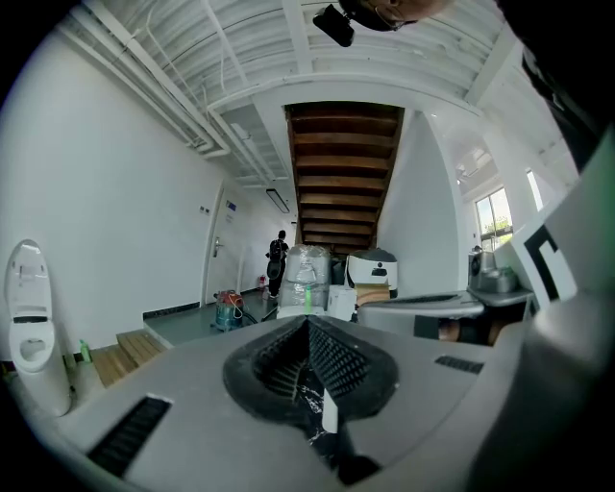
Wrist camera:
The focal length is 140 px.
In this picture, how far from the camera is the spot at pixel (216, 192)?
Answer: Around 2.08 m
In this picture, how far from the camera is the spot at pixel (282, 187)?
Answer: Around 3.27 m
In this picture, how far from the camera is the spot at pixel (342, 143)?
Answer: Around 1.42 m
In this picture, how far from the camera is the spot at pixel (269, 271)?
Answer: Around 3.24 m
